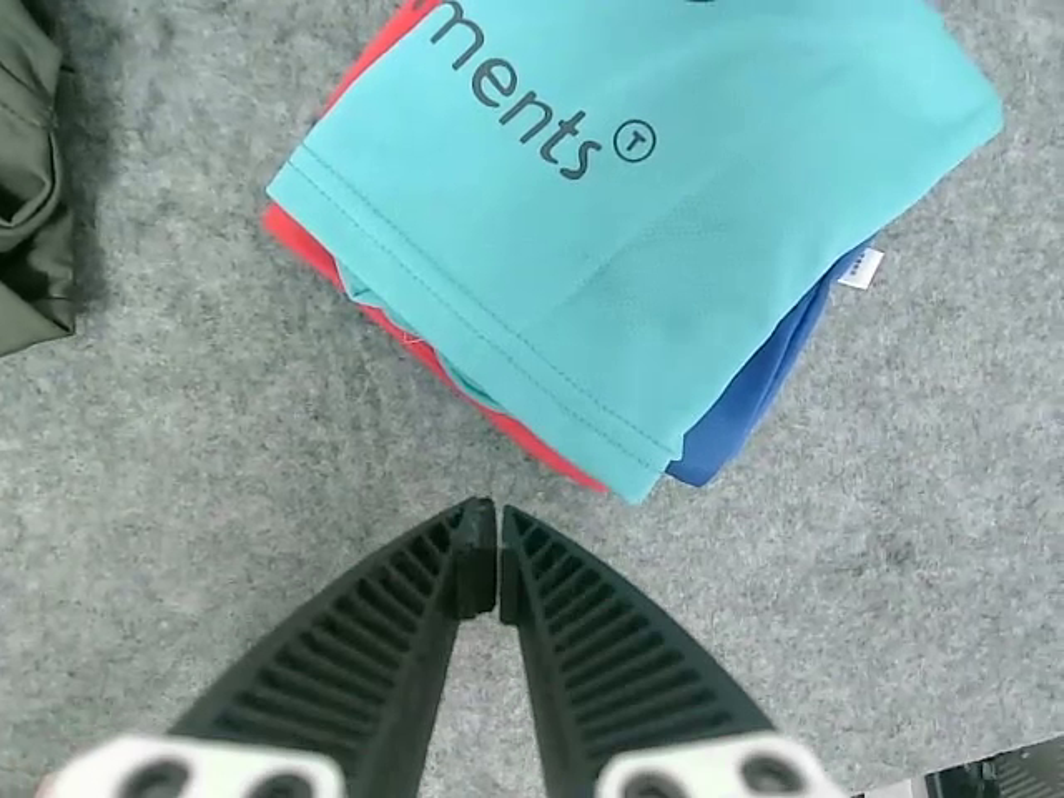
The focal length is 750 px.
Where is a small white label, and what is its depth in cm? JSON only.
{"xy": [858, 278], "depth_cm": 25.4}
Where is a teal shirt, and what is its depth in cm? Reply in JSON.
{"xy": [592, 195], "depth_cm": 20.7}
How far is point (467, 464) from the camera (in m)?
0.272
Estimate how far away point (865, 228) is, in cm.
20.3
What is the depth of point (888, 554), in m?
0.310
